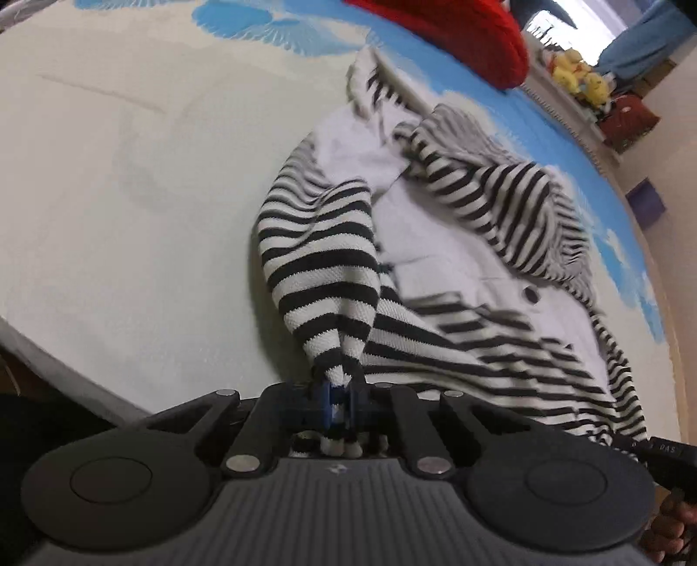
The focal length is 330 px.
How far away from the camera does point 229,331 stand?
16.7 centimetres

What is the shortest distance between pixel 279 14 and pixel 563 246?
0.550 meters

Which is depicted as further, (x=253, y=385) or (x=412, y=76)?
(x=412, y=76)

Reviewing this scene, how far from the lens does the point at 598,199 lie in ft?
2.444

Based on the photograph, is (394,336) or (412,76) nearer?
(394,336)

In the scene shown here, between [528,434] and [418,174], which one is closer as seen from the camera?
[528,434]

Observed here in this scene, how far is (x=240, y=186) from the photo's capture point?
209 millimetres

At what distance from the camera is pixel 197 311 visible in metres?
0.163

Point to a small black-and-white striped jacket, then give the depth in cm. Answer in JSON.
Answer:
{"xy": [436, 244], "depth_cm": 25.7}

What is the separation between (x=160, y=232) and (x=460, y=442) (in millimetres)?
185

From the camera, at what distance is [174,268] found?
0.167m

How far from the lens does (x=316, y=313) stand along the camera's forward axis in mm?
154

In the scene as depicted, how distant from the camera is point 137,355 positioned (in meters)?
0.139

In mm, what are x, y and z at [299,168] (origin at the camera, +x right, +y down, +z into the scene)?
(-30, -88, 220)

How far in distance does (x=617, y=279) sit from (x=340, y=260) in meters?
0.713

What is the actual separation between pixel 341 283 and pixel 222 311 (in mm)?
67

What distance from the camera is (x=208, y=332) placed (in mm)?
161

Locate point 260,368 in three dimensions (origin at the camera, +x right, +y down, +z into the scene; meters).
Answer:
(-0.043, 0.041, 0.165)

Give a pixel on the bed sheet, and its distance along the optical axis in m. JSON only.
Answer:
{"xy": [131, 218], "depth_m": 0.166}
